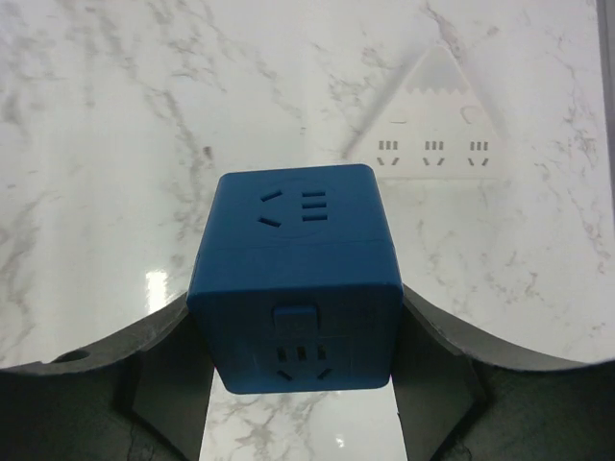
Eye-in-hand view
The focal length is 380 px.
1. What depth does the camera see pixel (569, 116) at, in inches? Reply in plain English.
Pixel (569, 116) has a depth from the camera of 14.9 inches.
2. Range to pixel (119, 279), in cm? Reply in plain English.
Relative to the camera, pixel (119, 279) sits at a depth of 34.7 centimeters.
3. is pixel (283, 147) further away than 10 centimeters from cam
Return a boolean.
true
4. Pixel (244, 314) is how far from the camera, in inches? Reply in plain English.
The camera is separated from pixel (244, 314) by 4.1 inches.
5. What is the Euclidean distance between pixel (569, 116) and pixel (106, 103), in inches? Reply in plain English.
Taking depth into account, pixel (569, 116) and pixel (106, 103) are 18.1 inches apart.
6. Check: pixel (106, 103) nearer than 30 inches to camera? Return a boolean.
true
